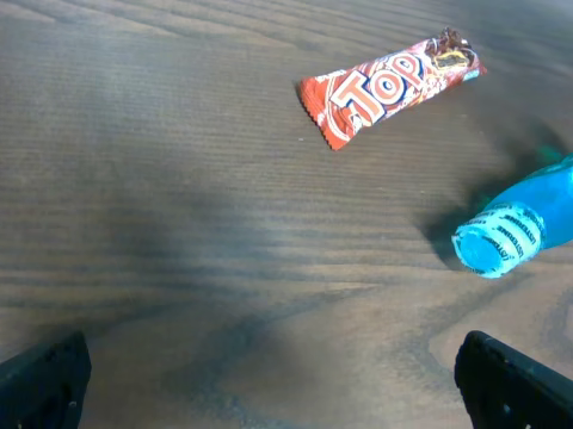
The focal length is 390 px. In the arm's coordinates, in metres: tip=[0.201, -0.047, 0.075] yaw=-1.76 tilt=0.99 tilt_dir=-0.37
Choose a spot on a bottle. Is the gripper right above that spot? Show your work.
Bottle: pixel (544, 212)
Spot straight below the gripper: (214, 385)
Error right in the image ≈ 0.171 m
Error up in the image ≈ 0.090 m
Image right, in the arm's axes = (cos(yaw), sin(yaw)) = (cos(-1.76), sin(-1.76)) = (-0.188, -0.982)
Image up, in the arm's axes = (-sin(yaw), cos(yaw)) = (0.982, -0.188)
Move = error right * image right + error up * image up = 0.171 * (-0.188, -0.982) + 0.090 * (0.982, -0.188) = (0.056, -0.185) m
New position = tip + move = (0.201, -0.047) + (0.056, -0.185) = (0.257, -0.232) m
Length of the move = sqrt(0.056^2 + (-0.185)^2) = 0.193 m
Lined up (within 0.02 m)? 0.193 >= 0.02, so no
